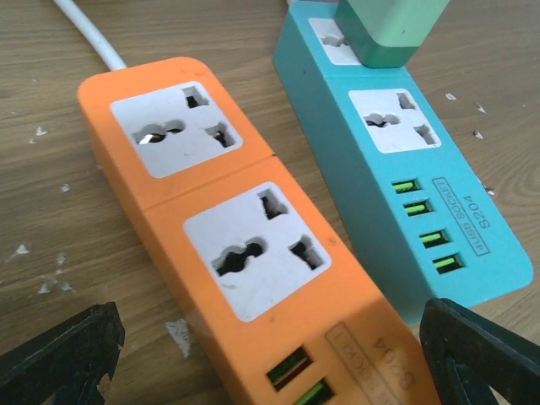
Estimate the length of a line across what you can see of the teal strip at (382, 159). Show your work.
True span ≈ 5.7 cm
Edge pixels: (330, 192), (441, 124)
Apparent span = √((441 - 330)² + (192 - 124)²) = 130 px
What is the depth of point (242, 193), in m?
0.103
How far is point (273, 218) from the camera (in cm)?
10.2
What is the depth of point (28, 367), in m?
0.060
